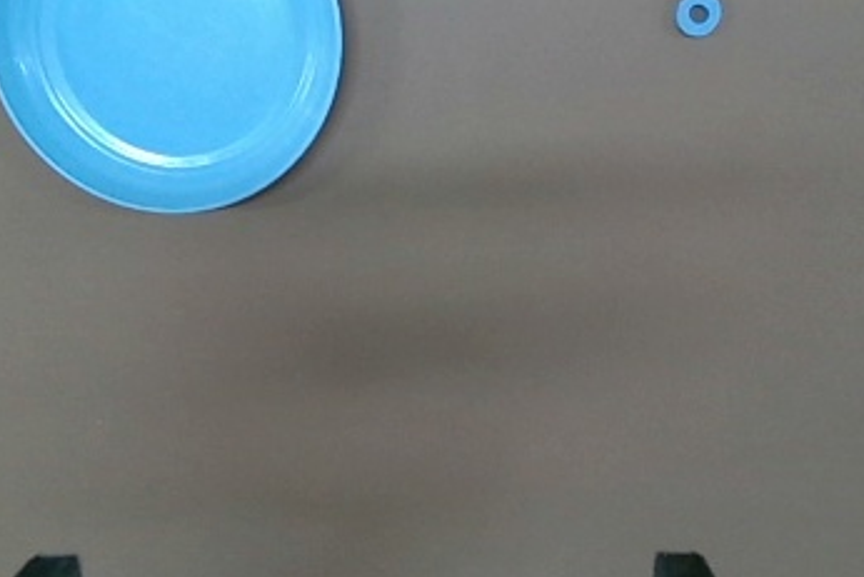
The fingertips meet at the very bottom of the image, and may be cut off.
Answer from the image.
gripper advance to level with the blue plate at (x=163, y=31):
395 mm
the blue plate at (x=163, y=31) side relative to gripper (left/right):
left
